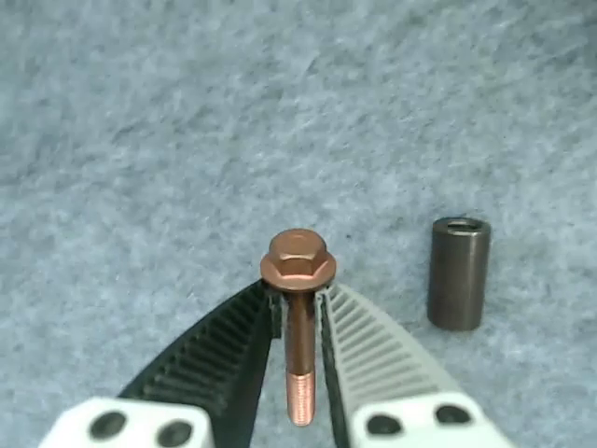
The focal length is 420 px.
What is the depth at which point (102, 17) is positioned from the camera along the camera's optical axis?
0.465 feet

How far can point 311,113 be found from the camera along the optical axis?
0.141 metres

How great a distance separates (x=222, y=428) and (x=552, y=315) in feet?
0.412

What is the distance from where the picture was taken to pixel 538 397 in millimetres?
159

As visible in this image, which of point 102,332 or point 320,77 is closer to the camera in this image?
point 320,77

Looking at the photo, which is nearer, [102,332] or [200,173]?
[200,173]

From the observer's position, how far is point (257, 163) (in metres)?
0.148

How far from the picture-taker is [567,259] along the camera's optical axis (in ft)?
0.469

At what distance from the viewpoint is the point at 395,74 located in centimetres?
13.5

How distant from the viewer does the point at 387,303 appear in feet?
0.513

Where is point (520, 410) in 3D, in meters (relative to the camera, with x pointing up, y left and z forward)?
(-0.071, -0.084, 0.162)

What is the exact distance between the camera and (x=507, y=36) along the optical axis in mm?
128

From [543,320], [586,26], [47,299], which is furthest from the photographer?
[47,299]

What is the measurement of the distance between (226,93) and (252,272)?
0.065m

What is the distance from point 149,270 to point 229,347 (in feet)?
0.264

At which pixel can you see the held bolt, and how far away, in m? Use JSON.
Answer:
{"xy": [297, 260], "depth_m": 0.110}

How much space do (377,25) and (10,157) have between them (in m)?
0.142

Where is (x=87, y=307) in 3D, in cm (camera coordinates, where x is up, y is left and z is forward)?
(-3.5, 8.8, 17.4)
